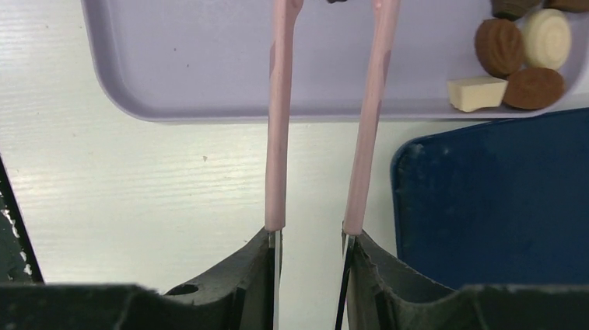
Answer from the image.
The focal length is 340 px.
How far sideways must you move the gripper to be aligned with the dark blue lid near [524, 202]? right: 152 millimeters
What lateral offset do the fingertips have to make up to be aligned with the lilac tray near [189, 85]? left: 82 millimeters
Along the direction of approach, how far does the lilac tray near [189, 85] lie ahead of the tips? 112 millimeters
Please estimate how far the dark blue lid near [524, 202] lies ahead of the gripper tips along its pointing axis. 63 millimeters
